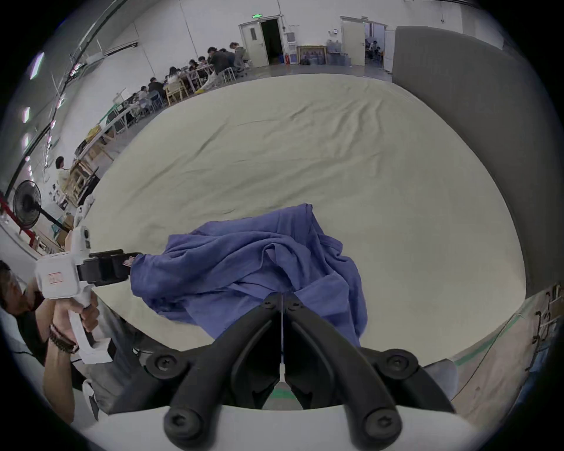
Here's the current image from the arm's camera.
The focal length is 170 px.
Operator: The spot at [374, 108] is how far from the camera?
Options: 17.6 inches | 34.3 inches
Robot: 17.6 inches
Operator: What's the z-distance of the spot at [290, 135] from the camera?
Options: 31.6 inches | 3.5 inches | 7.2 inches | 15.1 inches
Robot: 15.1 inches
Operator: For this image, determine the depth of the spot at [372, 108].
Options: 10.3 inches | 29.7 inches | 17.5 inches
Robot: 17.5 inches
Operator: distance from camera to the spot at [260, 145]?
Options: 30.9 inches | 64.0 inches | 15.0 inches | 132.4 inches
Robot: 15.0 inches
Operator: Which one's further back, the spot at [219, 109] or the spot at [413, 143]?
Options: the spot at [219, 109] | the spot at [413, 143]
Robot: the spot at [219, 109]
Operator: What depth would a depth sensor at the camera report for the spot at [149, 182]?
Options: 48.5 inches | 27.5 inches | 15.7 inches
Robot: 15.7 inches
